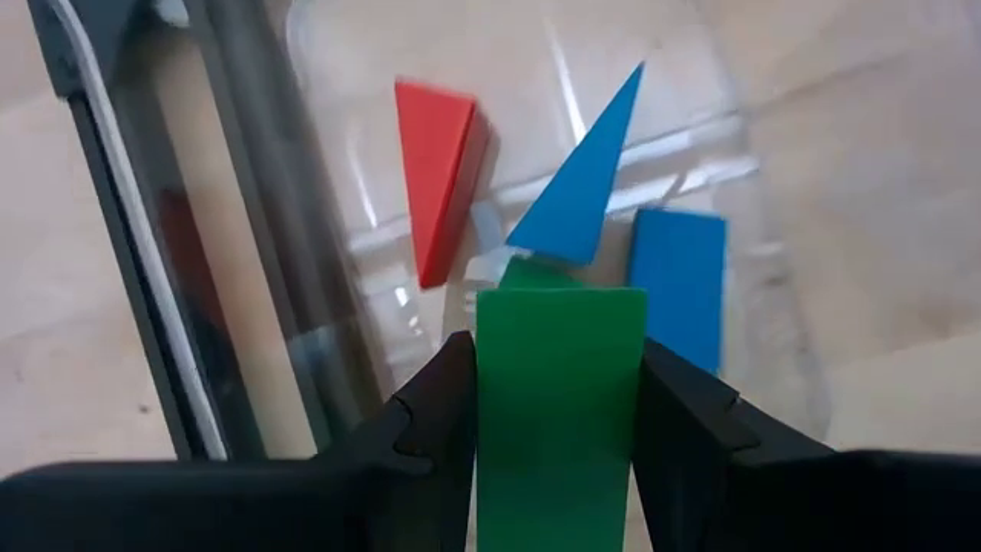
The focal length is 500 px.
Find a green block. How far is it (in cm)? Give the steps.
Position in the image: (560, 336)
Edge pixels: (479, 420), (632, 420)
Size in pixels = 632 − 479 = 153 px
Actual size ≈ 2.8 cm
Distance = focal length × actual size ÷ size in pixels = 500 × 2.8 ÷ 153 = 9.2 cm
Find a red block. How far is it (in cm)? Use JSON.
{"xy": [445, 132], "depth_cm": 14.9}
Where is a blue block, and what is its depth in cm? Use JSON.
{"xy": [676, 267], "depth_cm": 15.8}
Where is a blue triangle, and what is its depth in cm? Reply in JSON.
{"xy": [557, 230], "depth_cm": 14.4}
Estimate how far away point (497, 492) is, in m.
0.092
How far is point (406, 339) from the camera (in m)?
0.187
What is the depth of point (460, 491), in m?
0.085
